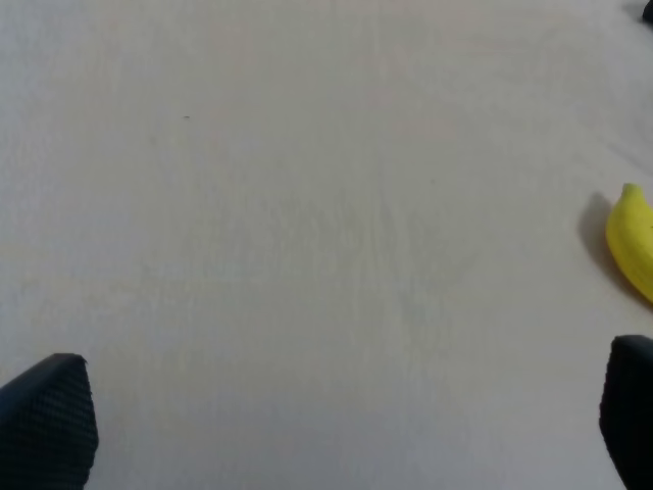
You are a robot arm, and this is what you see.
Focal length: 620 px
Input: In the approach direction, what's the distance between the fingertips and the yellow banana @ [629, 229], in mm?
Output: approximately 255 mm
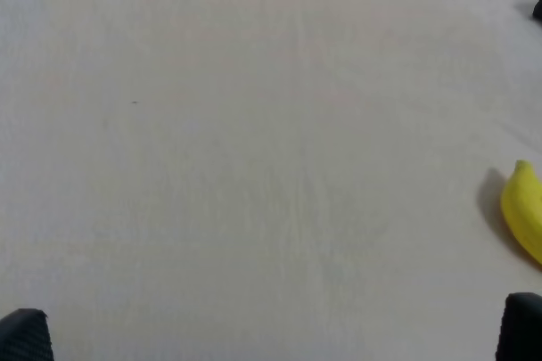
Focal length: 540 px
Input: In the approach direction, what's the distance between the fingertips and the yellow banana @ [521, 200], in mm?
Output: approximately 255 mm
